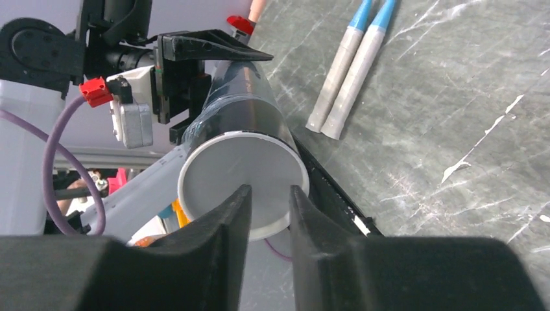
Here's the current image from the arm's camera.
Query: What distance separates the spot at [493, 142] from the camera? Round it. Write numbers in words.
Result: Twenty-eight centimetres
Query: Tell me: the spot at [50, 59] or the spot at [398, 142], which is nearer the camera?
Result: The spot at [50, 59]
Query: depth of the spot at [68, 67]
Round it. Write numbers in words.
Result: Twenty-nine centimetres
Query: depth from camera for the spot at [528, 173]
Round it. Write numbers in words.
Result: Twenty-six centimetres
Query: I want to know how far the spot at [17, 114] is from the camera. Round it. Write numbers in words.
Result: Twenty-eight centimetres
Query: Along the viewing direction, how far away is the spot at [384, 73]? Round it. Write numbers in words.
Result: Thirty-eight centimetres
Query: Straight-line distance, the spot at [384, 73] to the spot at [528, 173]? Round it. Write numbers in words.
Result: Twenty centimetres
